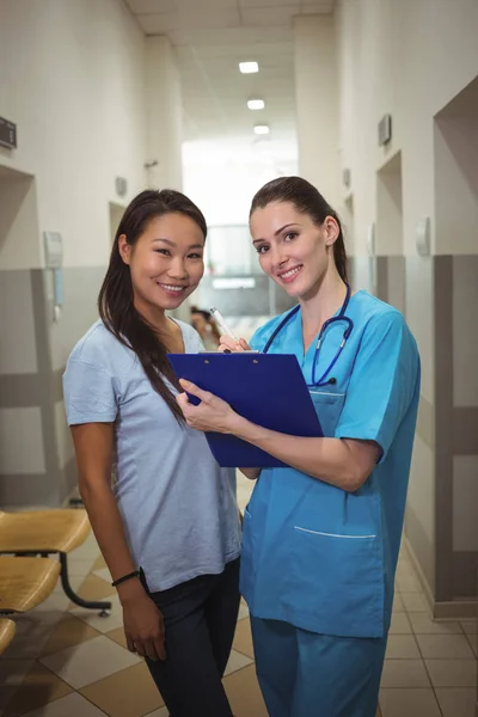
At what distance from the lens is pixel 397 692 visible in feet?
8.14

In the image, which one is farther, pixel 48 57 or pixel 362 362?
pixel 48 57

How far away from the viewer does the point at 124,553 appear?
1.41 metres

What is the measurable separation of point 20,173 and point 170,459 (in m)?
2.83

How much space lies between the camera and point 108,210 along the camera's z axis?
18.3ft

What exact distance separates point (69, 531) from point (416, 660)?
57.9 inches

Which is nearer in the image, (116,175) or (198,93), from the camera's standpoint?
(116,175)

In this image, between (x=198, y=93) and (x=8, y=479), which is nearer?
(x=8, y=479)

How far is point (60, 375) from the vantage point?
4.38m

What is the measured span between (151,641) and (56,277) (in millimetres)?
3189

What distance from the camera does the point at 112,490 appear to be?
1474mm

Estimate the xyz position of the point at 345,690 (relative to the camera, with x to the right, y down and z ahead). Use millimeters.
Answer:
(203, 629, 1317)

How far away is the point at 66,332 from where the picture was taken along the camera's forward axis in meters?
4.55

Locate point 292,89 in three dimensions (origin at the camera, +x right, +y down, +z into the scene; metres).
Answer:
(0.71, -3.61, 9.31)

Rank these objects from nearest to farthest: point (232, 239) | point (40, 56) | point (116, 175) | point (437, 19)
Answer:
1. point (437, 19)
2. point (40, 56)
3. point (116, 175)
4. point (232, 239)

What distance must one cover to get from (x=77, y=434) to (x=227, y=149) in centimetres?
1238

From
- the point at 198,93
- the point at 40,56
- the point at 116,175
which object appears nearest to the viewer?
the point at 40,56

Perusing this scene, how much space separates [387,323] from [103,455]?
618 mm

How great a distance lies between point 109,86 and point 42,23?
1661 mm

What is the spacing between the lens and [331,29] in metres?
6.81

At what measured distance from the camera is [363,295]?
4.51 ft

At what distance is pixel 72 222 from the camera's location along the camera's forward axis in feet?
15.2

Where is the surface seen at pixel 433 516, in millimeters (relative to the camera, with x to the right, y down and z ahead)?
(842, 686, 3012)
